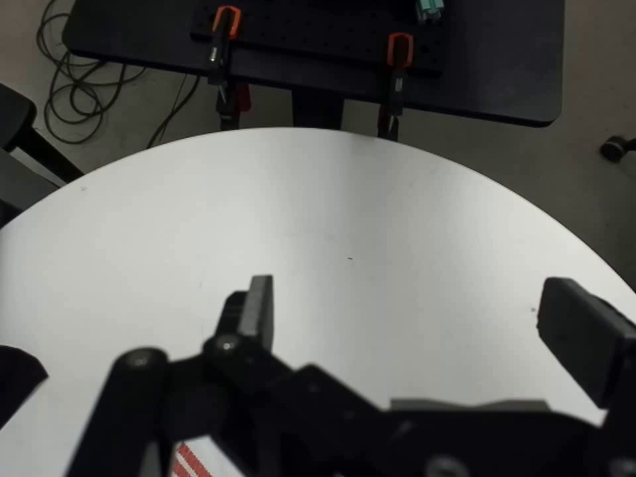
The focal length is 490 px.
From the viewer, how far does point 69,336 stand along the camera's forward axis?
502 millimetres

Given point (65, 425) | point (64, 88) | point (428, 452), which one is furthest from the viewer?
point (64, 88)

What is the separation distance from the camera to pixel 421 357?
0.496 metres

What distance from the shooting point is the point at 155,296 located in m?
0.513

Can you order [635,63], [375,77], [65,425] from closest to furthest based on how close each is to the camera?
[65,425] → [375,77] → [635,63]

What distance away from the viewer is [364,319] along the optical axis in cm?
50.7

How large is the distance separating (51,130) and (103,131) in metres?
0.160

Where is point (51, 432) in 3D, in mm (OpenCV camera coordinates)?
(-262, 191, 476)

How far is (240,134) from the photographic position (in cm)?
56.7

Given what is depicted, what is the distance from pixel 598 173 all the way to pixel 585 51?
44.4 centimetres

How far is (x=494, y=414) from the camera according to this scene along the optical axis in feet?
0.318

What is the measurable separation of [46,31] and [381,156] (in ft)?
4.833

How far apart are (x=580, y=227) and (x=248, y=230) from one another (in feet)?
4.169

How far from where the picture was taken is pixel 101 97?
1.483 metres

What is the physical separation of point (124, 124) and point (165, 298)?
1.109m

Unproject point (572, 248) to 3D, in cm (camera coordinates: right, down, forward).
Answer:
(27.7, 1.1, 53.2)

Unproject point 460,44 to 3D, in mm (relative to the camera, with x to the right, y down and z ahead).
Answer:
(173, -238, 596)

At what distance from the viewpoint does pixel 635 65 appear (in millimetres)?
1625

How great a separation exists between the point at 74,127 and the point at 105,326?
1158mm

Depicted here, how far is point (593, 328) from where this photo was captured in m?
0.133

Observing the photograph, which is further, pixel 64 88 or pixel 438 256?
pixel 64 88

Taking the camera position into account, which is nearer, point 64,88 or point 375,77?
point 375,77

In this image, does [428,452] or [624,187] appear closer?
[428,452]
